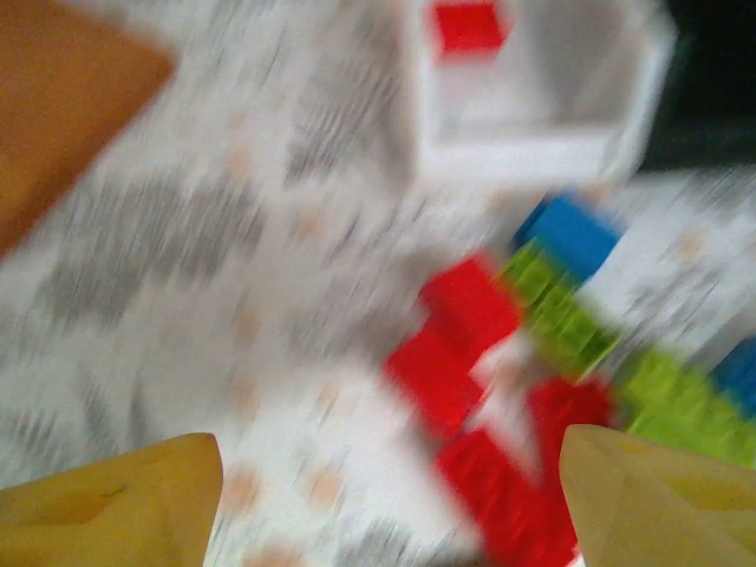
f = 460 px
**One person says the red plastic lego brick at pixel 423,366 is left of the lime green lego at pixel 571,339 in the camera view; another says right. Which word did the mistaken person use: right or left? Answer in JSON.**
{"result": "right"}

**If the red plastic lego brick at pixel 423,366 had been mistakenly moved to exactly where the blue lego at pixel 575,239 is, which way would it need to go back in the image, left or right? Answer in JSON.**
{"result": "left"}

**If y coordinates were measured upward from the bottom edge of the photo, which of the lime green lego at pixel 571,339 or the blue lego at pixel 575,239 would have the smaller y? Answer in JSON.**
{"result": "the lime green lego"}

